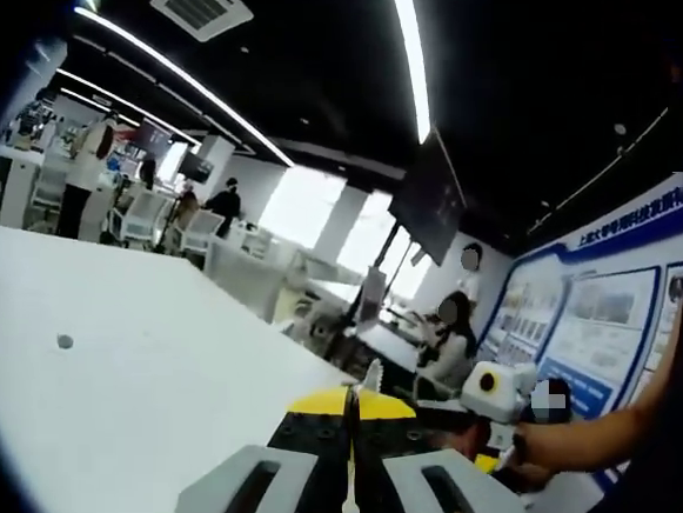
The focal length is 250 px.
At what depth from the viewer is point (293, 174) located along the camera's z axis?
562.2cm

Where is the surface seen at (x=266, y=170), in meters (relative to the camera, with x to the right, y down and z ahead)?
(-1.909, -2.196, 5.844)

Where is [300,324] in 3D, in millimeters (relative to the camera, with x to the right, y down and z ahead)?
(-373, 602, 2158)

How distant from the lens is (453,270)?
4259 mm

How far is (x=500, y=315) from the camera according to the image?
3.250m

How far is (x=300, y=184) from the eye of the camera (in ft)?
18.134

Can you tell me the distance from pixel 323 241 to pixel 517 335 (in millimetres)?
3929

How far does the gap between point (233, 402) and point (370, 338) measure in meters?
0.574

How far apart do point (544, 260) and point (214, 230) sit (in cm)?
425.5

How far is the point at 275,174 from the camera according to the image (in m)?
5.740

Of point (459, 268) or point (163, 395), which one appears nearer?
point (163, 395)

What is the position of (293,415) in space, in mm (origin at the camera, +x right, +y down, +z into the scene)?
(-18, 56, 74)

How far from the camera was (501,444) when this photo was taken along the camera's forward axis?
149 millimetres

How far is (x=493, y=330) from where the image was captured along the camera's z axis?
324.3 centimetres

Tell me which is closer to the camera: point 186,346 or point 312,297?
point 186,346

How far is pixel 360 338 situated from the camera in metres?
0.810

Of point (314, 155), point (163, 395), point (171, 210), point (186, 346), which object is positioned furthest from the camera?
point (314, 155)

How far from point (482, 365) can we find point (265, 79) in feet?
12.883

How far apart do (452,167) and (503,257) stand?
397.4cm

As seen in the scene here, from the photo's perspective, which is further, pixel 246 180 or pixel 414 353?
pixel 246 180

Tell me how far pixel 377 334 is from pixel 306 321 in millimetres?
1328

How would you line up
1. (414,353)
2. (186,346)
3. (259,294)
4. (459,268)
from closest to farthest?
(186,346) → (414,353) → (259,294) → (459,268)

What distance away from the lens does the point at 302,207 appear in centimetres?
540.0
